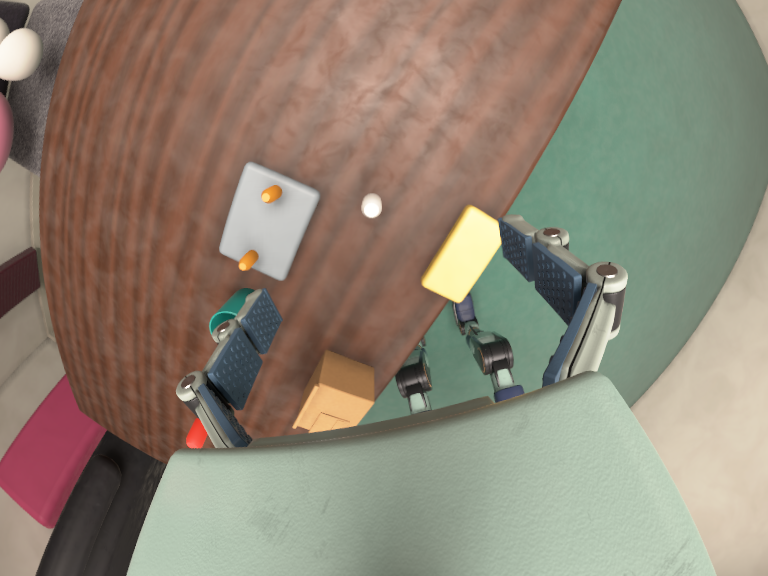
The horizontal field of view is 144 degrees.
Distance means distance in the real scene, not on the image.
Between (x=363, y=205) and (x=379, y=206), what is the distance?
1.9 cm

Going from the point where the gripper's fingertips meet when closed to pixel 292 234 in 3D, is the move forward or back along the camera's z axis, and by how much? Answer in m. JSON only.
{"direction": "forward", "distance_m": 0.208}

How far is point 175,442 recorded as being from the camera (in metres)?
0.652

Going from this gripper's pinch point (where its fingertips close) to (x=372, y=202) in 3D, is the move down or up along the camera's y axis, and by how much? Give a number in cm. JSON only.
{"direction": "up", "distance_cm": 8.8}

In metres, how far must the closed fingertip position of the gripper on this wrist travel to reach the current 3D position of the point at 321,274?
0.270

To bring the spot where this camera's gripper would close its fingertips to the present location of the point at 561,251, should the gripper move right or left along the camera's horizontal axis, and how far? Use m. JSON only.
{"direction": "right", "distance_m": 0.073}

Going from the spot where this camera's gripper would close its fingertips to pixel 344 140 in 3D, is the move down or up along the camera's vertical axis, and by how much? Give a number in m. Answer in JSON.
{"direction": "up", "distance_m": 0.172}

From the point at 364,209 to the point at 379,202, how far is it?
0.067ft

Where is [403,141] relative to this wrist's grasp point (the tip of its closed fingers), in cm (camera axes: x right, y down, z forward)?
(2.5, -17.1, 17.4)

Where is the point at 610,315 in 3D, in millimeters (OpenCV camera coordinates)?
(73, 9, 79)

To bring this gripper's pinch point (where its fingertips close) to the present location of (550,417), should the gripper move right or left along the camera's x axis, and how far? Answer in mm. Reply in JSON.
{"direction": "right", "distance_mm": 25}

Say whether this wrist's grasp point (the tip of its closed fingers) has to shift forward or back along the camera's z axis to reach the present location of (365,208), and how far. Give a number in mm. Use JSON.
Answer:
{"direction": "forward", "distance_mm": 169}

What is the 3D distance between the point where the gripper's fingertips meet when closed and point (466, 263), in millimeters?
255

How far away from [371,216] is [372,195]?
0.118 ft

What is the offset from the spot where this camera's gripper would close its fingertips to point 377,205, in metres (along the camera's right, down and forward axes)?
(-0.007, -0.085, 0.169)

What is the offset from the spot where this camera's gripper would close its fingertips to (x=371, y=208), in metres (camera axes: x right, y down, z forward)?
(-0.013, -0.081, 0.169)

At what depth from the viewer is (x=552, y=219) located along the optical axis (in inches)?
44.85

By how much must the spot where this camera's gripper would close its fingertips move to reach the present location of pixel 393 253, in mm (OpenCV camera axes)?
(14, -38, 243)

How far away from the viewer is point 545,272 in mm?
113

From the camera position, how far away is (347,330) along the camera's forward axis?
0.470 metres
